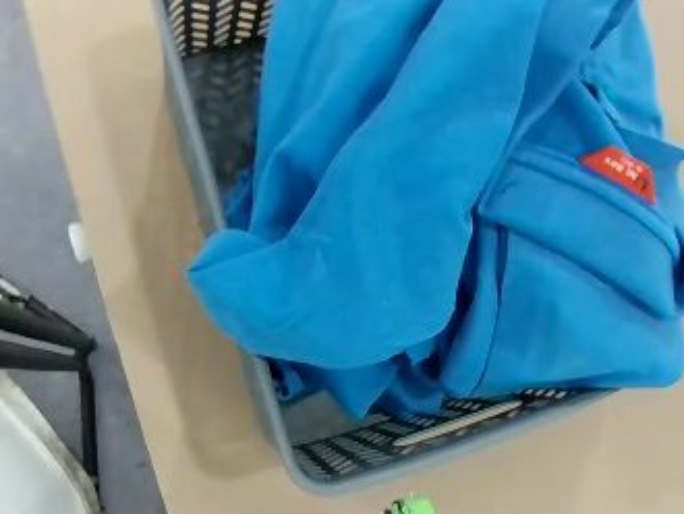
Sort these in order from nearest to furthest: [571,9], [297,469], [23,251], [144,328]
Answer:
[571,9]
[297,469]
[144,328]
[23,251]

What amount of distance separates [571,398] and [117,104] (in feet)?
1.142

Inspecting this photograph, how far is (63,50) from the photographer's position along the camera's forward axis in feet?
1.606

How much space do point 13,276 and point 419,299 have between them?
1.151 metres

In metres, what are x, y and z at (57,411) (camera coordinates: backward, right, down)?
(-1.267, -0.510, 0.277)

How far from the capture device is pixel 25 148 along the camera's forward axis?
1331 mm

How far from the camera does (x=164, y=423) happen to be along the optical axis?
469 mm

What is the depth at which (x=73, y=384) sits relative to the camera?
4.206 feet

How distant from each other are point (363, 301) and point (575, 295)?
116 millimetres

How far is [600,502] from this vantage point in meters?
0.540

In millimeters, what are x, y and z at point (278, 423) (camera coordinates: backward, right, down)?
(-363, -30, 82)

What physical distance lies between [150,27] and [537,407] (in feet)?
1.183

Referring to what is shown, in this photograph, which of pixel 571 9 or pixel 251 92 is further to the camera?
pixel 251 92

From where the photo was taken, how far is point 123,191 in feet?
1.590

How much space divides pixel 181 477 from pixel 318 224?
0.231 meters

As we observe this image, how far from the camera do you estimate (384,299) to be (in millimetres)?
330

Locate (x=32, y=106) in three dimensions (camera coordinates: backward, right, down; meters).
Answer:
(-1.344, -0.586, -0.298)

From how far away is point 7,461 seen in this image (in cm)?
99.2

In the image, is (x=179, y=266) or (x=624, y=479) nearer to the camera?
(x=179, y=266)

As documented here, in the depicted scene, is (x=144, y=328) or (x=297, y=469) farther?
(x=144, y=328)

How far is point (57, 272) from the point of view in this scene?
131.2cm

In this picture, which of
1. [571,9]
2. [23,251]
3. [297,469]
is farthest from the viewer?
[23,251]

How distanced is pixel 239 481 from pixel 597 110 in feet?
1.040
